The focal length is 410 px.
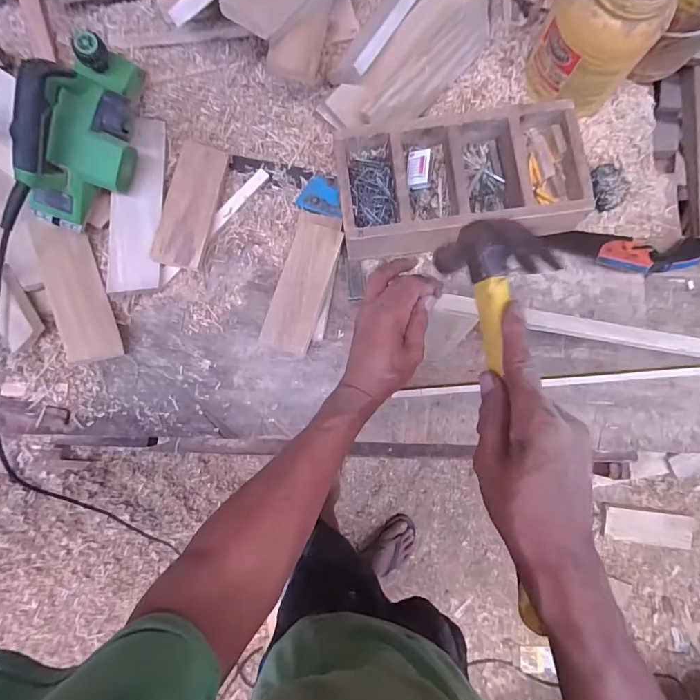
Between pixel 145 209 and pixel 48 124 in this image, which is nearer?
pixel 48 124

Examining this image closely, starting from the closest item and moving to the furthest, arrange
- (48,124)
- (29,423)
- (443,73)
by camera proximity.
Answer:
(48,124)
(29,423)
(443,73)

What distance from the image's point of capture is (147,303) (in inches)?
27.28

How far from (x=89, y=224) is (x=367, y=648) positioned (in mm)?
744

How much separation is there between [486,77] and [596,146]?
23.0 cm

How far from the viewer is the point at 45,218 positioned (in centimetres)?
65.9

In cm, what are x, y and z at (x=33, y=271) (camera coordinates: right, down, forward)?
(-47.7, -11.7, 64.4)

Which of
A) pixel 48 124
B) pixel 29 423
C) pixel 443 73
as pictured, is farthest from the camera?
pixel 443 73

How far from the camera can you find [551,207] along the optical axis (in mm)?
618

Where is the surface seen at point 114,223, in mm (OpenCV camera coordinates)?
(-368, -197, 669)

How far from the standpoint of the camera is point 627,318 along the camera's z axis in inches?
26.92

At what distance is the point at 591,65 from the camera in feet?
2.012

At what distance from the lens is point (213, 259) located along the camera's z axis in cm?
70.3

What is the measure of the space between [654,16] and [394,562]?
1359 mm

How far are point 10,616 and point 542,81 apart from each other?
61.92 inches

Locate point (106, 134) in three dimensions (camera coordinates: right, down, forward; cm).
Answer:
(-35.3, -31.2, 62.6)

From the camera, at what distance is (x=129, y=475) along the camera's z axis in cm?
106.4

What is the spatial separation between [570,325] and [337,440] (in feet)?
0.948

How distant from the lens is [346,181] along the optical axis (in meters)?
0.636

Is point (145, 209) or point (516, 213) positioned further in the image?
point (145, 209)

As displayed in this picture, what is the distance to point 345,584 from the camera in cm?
69.5

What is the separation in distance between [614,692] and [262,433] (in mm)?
523
